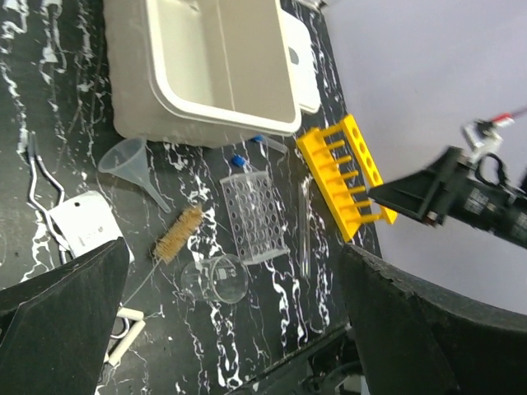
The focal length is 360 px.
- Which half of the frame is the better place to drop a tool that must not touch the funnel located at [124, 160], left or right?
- right
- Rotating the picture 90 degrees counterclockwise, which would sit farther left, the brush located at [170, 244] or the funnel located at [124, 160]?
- the funnel
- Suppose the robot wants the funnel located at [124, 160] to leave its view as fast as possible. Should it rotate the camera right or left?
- right
